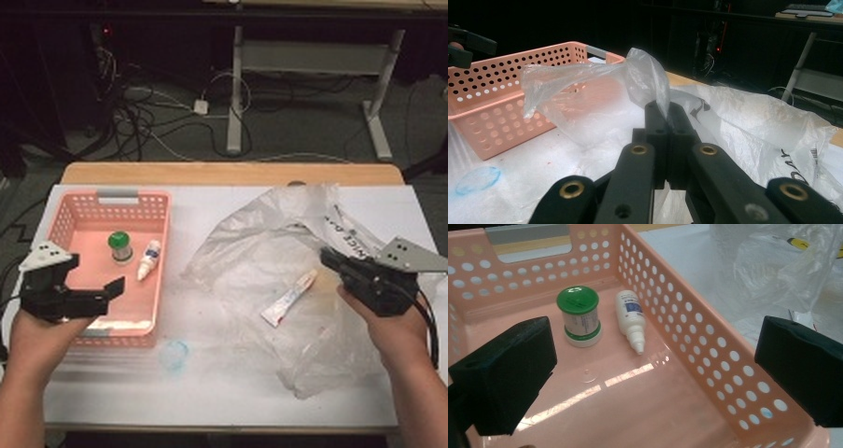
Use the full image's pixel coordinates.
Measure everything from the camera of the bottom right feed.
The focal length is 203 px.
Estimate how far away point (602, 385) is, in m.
0.201
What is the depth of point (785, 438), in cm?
13.2
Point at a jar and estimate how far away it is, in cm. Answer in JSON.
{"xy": [577, 317], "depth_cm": 18.9}
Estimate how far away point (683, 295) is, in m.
0.190
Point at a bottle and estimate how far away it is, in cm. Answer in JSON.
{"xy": [630, 319], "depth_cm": 22.0}
